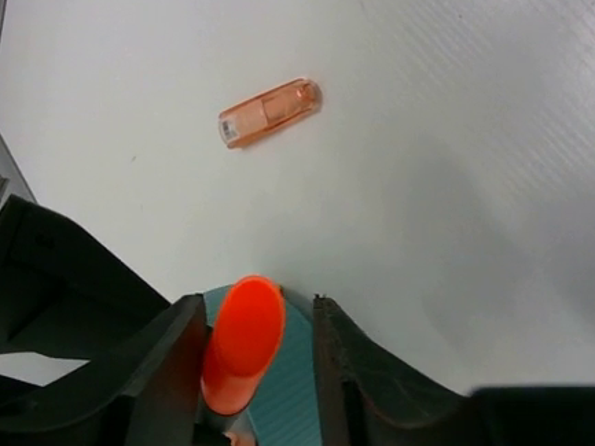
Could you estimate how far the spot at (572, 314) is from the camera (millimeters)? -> 260 millimeters
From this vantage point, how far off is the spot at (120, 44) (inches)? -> 18.3 inches
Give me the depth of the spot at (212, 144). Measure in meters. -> 0.411 meters
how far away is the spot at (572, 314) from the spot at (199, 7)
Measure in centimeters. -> 31.1 centimeters
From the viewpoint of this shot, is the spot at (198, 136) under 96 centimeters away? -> yes
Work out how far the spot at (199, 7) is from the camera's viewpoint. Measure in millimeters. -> 388 millimeters
